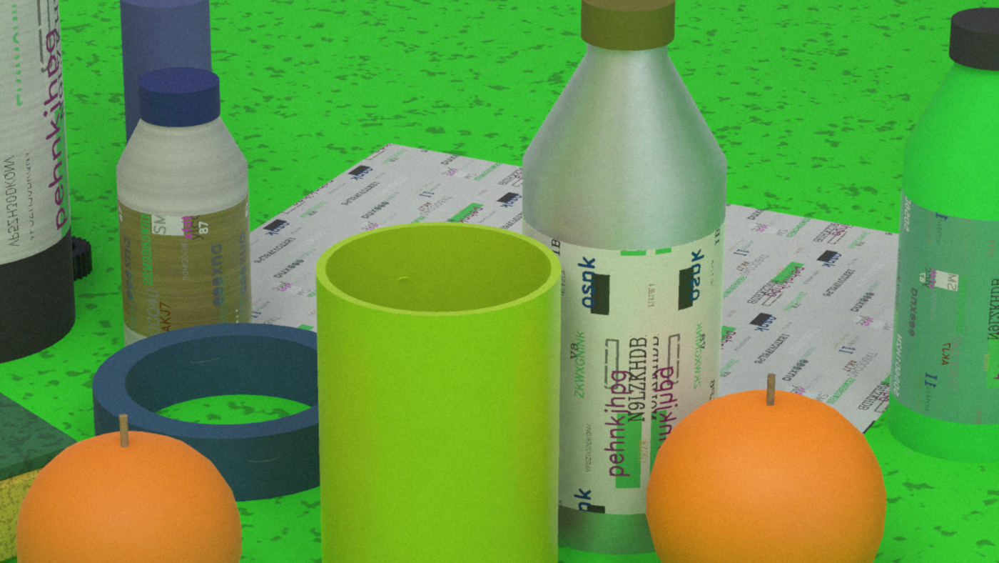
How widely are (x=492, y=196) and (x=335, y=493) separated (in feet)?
1.22

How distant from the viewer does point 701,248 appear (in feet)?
3.13

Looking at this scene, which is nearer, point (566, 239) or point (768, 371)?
point (566, 239)

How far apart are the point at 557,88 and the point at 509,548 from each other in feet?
1.71

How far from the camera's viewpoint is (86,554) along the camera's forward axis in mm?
891

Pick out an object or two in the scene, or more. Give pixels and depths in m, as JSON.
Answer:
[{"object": "mug", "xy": [439, 396], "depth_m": 0.903}, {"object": "bottle", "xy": [627, 265], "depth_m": 0.945}]

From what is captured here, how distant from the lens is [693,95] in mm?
1413

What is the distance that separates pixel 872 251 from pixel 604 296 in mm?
307

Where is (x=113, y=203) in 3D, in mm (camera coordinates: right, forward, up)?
(-166, 1279, 33)

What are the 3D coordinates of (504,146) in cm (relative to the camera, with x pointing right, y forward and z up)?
(0.2, 134.7, 6.1)

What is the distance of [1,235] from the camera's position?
1.11 meters

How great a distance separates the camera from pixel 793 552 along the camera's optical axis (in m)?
0.91

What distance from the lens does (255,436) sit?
1012 mm

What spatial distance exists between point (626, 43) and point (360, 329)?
12.6 cm

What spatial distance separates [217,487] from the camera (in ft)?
3.00

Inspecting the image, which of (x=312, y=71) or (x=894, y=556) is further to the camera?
(x=312, y=71)

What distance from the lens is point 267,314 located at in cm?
116.9

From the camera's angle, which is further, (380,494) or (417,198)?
(417,198)
